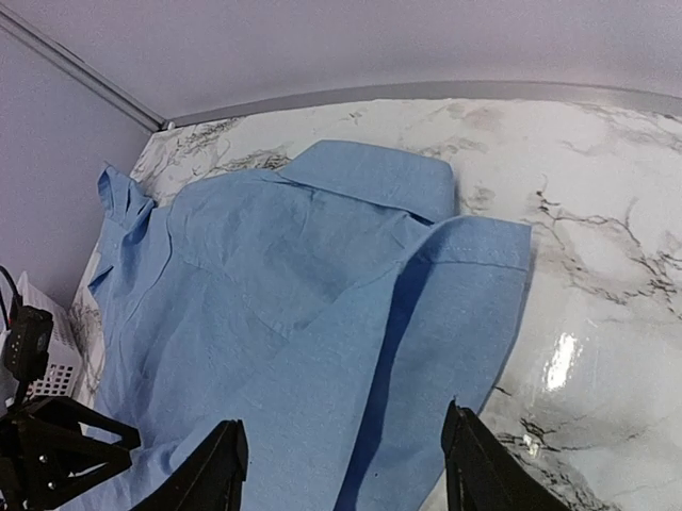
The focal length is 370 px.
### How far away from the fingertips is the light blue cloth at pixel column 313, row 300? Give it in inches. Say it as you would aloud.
Four inches.

